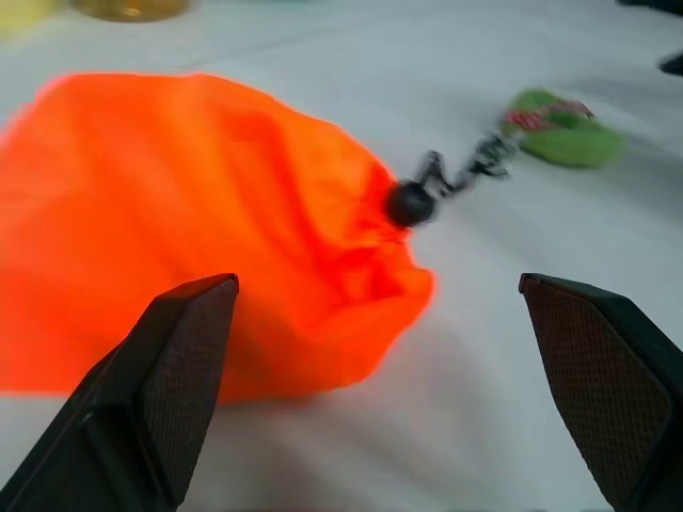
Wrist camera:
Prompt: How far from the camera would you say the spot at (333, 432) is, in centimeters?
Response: 12.2 cm

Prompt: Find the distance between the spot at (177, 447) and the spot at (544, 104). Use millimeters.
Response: 291 mm

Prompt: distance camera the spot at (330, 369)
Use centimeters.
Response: 12.5 cm

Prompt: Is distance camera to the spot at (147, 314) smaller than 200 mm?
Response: yes

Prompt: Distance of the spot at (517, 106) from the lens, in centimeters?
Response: 27.6 cm

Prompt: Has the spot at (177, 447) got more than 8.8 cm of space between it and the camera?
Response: no

